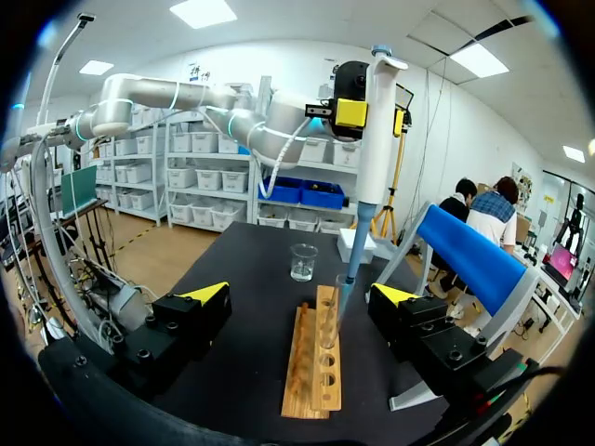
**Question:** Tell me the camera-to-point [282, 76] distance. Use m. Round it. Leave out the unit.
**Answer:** 2.0

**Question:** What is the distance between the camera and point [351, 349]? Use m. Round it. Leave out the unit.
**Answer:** 0.3

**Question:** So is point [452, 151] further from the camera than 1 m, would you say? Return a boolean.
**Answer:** true

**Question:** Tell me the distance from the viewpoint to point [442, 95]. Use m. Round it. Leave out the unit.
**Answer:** 1.8

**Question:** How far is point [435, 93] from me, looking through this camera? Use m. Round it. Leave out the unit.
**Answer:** 1.8

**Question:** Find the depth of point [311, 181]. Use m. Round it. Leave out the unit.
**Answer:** 2.4

